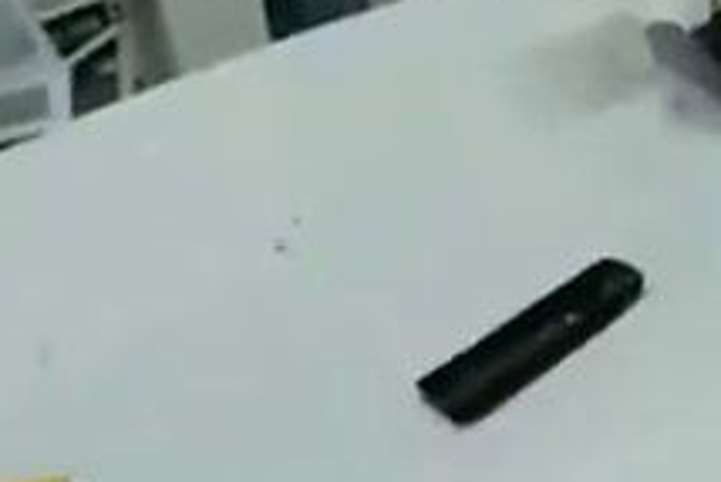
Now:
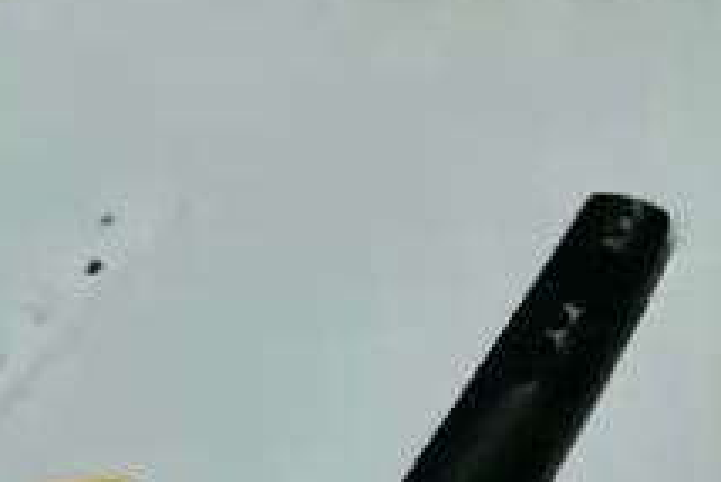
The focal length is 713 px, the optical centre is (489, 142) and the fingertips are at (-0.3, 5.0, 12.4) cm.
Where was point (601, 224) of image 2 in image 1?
[605, 274]
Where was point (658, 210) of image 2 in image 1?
[641, 275]
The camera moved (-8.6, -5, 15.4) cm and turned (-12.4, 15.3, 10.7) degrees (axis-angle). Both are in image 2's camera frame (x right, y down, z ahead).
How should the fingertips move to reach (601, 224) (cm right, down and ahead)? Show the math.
Same point in image 1: (605, 274)
Lens distortion: small
With the camera's turn undone = (605, 274) rotated by (12.4, -15.3, -10.7) degrees = (421, 112)
Shift in x = 421 - 601 = -180 px
Pixels from centre = 421 - 489 = -68 px
Depth = (focal length · move right - pixels from centre · move ahead) / shift = (713 · (-8.6) - (-68) · 15.4) / (-180) = (-6131.8 - (-1047.2)) / (-180) = -5084.6 / (-180) = 28.2 cm
Right of the camera = (x - centre x) · depth / focal length = (601 - 489) · 28.2 / 713 = 4.4 cm
Down from the camera = (y - centre y) · depth / focal length = (224 - 142) · 28.2 / 713 = 3.2 cm
From the fingertips = (right, down, depth) - fingertips = (4.4, 3.2, 28.2) - (-0.3, 5.0, 12.4) = (4.7, -1.8, 15.8) cm
Is that point where the fingertips would close? no
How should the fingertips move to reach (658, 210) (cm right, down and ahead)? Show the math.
Same point in image 1: (641, 275)
Lens distortion: small
With the camera's turn undone = (641, 275) rotated by (12.4, -15.3, -10.7) degrees = (455, 106)
Shift in x = 455 - 658 = -203 px
Pixels from centre = 455 - 489 = -34 px
Depth = (focal length · move right - pixels from centre · move ahead) / shift = (713 · (-8.6) - (-34) · 15.4) / (-203) = (-6131.8 - (-523.6)) / (-203) = -5608.2 / (-203) = 27.6 cm
Right of the camera ≈ 6.7 cm
Down from the camera ≈ 2.7 cm
From the fingertips = (right, down, depth) - fingertips = (6.7, 2.7, 27.6) - (-0.3, 5.0, 12.4) = (7.0, -2.3, 15.2) cm
Is that point where the fingertips would close? no
